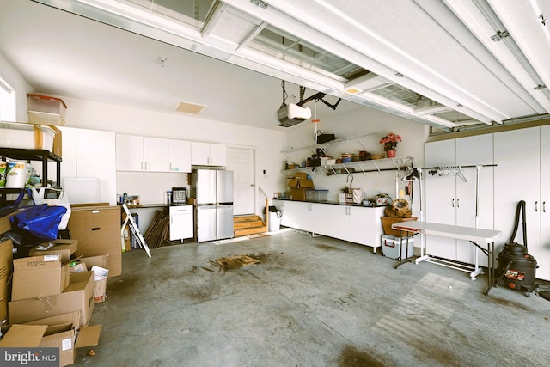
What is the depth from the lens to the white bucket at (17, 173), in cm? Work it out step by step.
Opposite edges: (16, 162), (16, 188)
Physical span across the view: about 25.3 cm
Span in the image = 188 - 162 = 26 px
Focal length: about 240 px
Distance = focal length * physical span / span in the image = 240 * 25.3 / 26 = 233.5 cm
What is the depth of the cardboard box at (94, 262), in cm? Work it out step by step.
Opposite edges: (80, 260), (108, 258)
Physical span across the view: about 34.7 cm
Span in the image = sqrt((108 - 80)^2 + (260 - 258)^2) = 28 px
Distance = focal length * physical span / span in the image = 240 * 34.7 / 28 = 297.4 cm
